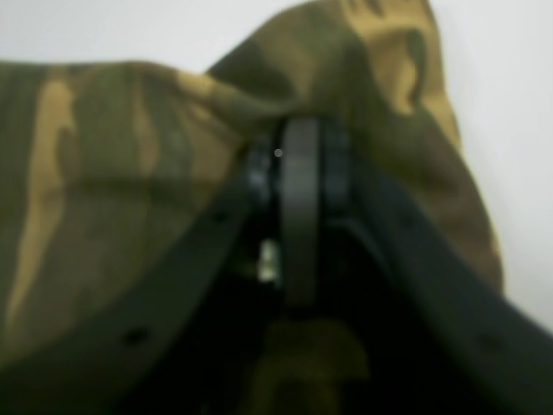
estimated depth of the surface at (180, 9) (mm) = 147
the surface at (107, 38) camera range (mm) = 159
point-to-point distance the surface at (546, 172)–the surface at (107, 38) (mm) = 144
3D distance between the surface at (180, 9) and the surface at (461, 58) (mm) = 89
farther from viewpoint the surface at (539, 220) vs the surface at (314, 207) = surface at (539, 220)
